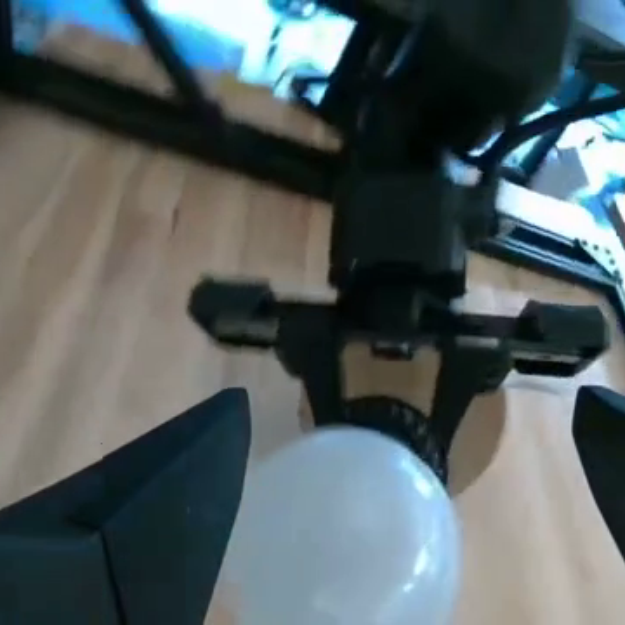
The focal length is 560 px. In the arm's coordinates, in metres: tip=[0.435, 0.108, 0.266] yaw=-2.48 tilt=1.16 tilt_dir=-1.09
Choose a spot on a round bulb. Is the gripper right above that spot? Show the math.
Round bulb: pixel (342, 556)
Going straight down, the gripper lands at: (352, 484)
Error right in the image ≈ 0.000 m
Error up in the image ≈ -0.015 m
Image right, in the arm's axes = (cos(yaw), sin(yaw)) = (cos(-2.48), sin(-2.48)) = (-0.789, -0.614)
Image up, in the arm's axes = (-sin(yaw), cos(yaw)) = (0.614, -0.789)
Move = error right × image right + error up × image up = 0.000 × (-0.789, -0.614) + (-0.015) × (0.614, -0.789) = (-0.009, 0.012) m
Goal = tip + move = (0.435, 0.108) + (-0.009, 0.012) = (0.426, 0.120) m
Distance to move = √((-0.009)² + 0.012²) = 0.015 m
Lined up (within 0.02 m)? 0.015 < 0.02, so yes
